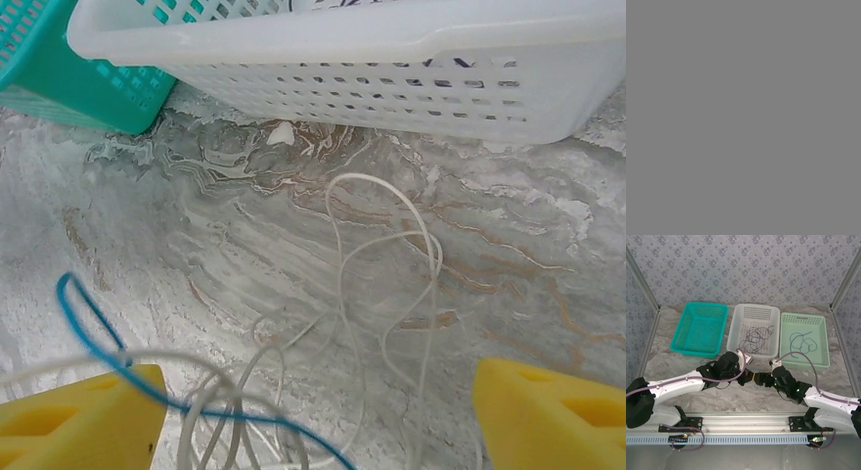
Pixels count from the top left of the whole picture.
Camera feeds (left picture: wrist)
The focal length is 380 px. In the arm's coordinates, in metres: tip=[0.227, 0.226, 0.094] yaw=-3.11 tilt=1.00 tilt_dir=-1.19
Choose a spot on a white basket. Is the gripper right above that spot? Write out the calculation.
White basket: at (587, 69)
Spot straight below the gripper: (408, 397)
Gap right in the picture ≈ 0.078 m
Gap up in the picture ≈ 0.075 m
Picture right, in the arm's axes = (cos(yaw), sin(yaw)) = (cos(-3.11), sin(-3.11)) = (-1.000, -0.032)
Picture up, in the arm's axes = (-sin(yaw), cos(yaw)) = (0.032, -1.000)
Move = gap right * picture right + gap up * picture up = 0.078 * (-1.000, -0.032) + 0.075 * (0.032, -1.000) = (-0.076, -0.077) m
New position = tip + move = (0.227, 0.226) + (-0.076, -0.077) = (0.151, 0.149) m
Distance to move = sqrt((-0.076)^2 + (-0.077)^2) = 0.108 m
Lined up (within 0.02 m)? 0.108 >= 0.02, so no
